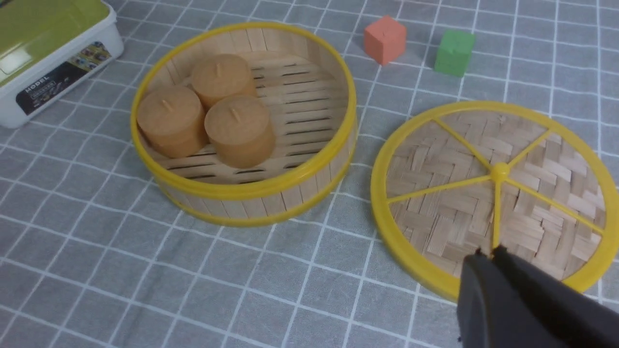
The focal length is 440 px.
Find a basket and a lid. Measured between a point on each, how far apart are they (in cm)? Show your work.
Basket: pixel (257, 196), depth ≈ 39.1 cm
Lid: pixel (237, 121), depth ≈ 41.6 cm
Gap in the image plane ≈ 7.4 cm
Depth gap = 41.6 - 39.1 = 2.5 cm
Straight-line distance = √(gap in the image plane² + depth gap²) = √(7.4² + 2.5²) = 7.8 cm
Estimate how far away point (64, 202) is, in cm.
47.7
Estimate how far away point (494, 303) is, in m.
0.088
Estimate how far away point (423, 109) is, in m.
0.498
